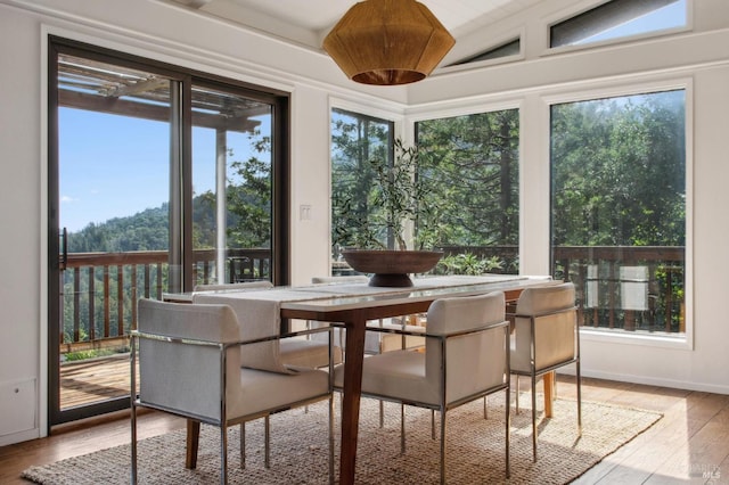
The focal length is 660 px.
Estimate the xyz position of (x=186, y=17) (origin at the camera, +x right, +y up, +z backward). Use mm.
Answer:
(-1147, 1447, -4238)

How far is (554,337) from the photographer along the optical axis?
3293 millimetres

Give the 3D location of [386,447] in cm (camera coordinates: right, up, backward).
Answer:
(11, -102, -327)

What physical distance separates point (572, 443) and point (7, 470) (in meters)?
2.69

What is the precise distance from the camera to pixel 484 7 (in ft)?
17.8

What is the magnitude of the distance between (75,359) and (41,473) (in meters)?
0.99

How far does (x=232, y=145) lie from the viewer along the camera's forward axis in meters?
4.70

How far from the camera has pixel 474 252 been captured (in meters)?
5.86

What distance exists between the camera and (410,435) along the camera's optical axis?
3.50 meters

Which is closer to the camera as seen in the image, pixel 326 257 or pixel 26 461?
pixel 26 461

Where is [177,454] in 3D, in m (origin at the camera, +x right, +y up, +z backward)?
(-0.90, -1.02, -3.15)

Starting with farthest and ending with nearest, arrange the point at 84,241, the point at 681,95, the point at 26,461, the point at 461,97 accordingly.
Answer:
the point at 461,97, the point at 681,95, the point at 84,241, the point at 26,461

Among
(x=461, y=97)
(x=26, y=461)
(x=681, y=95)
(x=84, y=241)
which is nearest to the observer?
(x=26, y=461)

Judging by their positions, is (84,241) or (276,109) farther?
(276,109)

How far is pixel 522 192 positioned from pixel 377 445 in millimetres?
2931

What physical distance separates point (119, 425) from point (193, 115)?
6.63 ft

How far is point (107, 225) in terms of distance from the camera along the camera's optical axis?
3.89 m

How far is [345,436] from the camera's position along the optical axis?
2.55 meters

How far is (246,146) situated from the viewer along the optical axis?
4.80m

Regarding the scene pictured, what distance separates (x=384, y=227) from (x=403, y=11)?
11.2 ft

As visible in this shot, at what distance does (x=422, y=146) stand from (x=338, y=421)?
326 cm

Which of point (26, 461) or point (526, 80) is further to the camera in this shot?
point (526, 80)

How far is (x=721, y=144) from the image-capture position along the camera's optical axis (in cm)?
460
